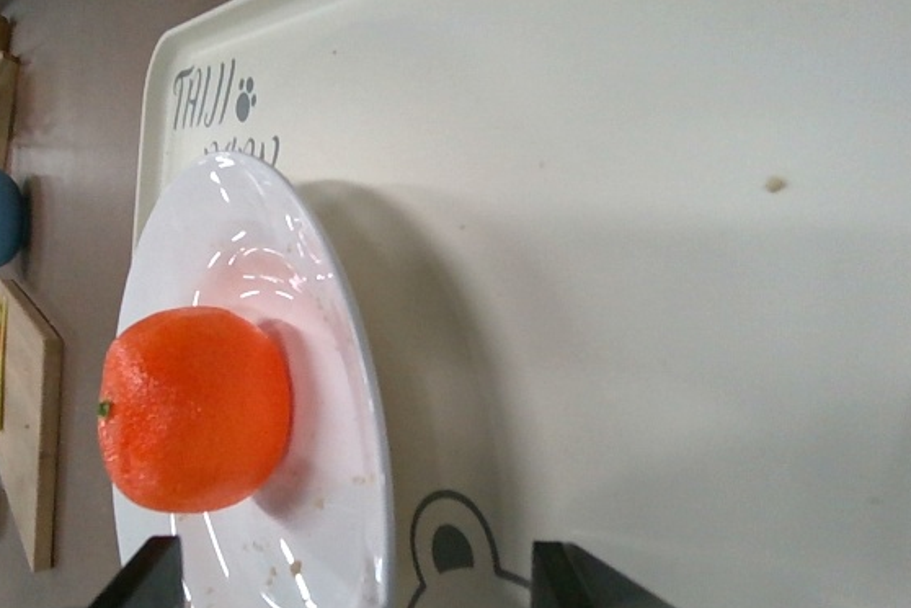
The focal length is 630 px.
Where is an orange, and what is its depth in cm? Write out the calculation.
Position in the image: (195, 397)
Endpoints: (195, 308), (195, 512)
Apparent span = 512 − 308 = 204 px
Physical span ≈ 6.8 cm
Distance from the camera = focal length × physical span ÷ apparent span = 630 × 6.8 ÷ 204 = 21.0 cm
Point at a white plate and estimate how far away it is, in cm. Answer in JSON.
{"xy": [289, 569], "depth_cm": 22.2}
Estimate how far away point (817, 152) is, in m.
0.101
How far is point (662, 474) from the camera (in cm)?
12.1
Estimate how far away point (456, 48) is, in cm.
17.0
